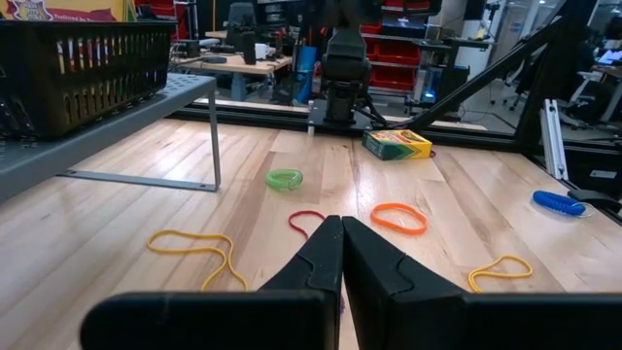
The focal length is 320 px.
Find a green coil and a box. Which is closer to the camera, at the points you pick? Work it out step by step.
Green coil: at (284, 179), depth ≈ 42.5 cm
Box: at (394, 145), depth ≈ 52.0 cm
Depths: 42.5 < 52.0
Closer to the camera: green coil
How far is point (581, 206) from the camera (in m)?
0.408
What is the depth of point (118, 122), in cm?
19.1
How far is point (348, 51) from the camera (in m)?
0.541
